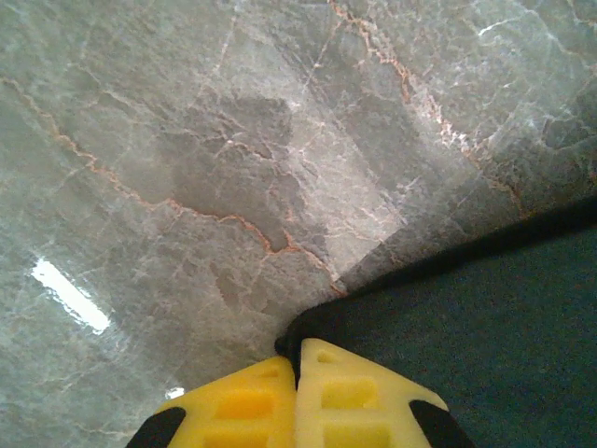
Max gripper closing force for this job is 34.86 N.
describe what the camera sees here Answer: Yellow gripper fingers are at the corner of a dark green piece of fabric lying on a shiny grey marble-look surface with rust-coloured veins.
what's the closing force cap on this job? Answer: 34.86 N
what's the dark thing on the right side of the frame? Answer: dark green cloth
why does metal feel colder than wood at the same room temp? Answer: Metal conducts heat away from your skin faster than wood does.
I'm wondering how far point (142, 271) is from the point located at (485, 327). Answer: 9.0 centimeters
